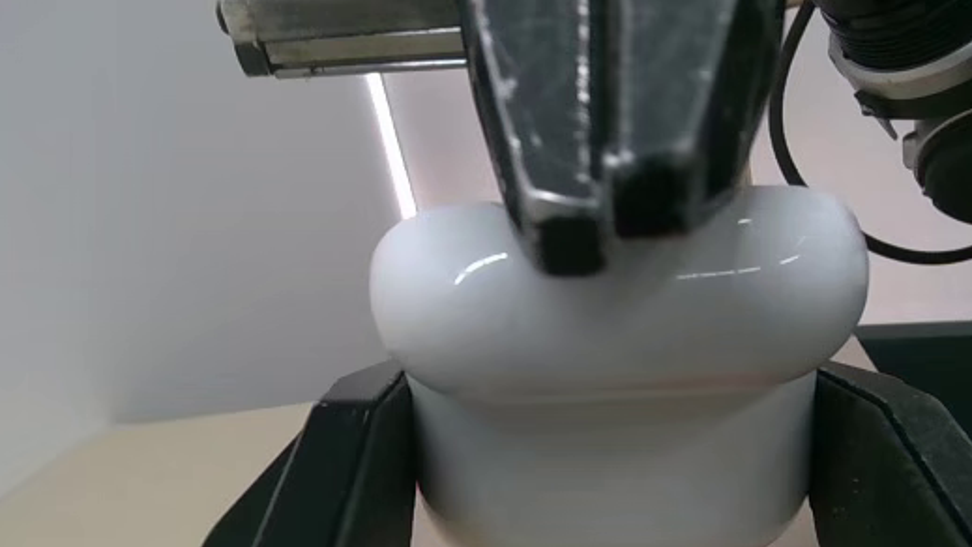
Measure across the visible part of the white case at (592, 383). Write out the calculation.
True size ≈ 4.4 cm
Edges: (413, 395), (815, 370)
Apparent size = √((815 − 413)² + (395 − 370)²) = 403 px
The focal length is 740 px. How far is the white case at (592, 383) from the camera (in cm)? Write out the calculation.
Depth = focal length × true size / apparent size = 740 × 4.4 / 403 = 8.1 cm
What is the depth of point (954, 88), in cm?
24.1
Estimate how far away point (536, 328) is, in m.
0.07
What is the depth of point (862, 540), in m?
0.08
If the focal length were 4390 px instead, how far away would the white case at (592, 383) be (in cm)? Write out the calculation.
Depth = focal length × true size / apparent size = 4390 × 4.4 / 403 = 47.9 cm
